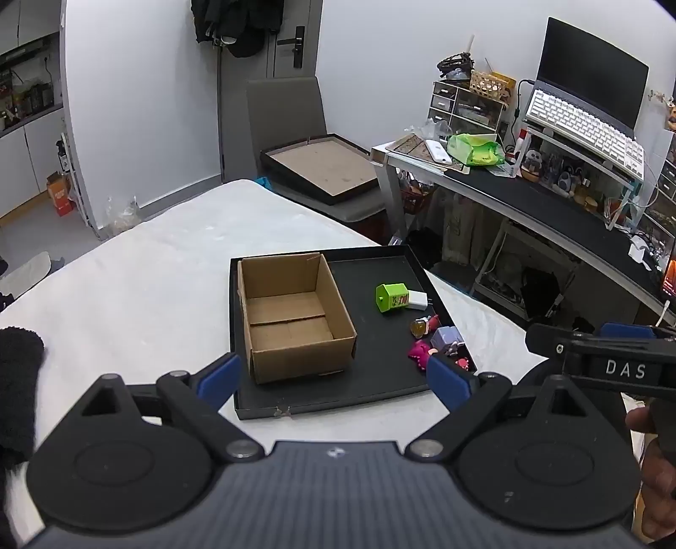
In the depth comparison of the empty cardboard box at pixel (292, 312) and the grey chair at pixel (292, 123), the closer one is the empty cardboard box.
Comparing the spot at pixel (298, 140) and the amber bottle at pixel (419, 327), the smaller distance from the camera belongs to the amber bottle at pixel (419, 327).
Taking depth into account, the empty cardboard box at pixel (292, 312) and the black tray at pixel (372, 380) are 0.181 metres apart.
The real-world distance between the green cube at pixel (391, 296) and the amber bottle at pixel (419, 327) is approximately 0.074 metres.
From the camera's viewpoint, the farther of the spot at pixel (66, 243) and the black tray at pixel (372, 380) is the spot at pixel (66, 243).
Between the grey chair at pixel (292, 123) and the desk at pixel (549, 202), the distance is 0.901 metres.
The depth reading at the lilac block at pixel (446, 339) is 0.502 metres.
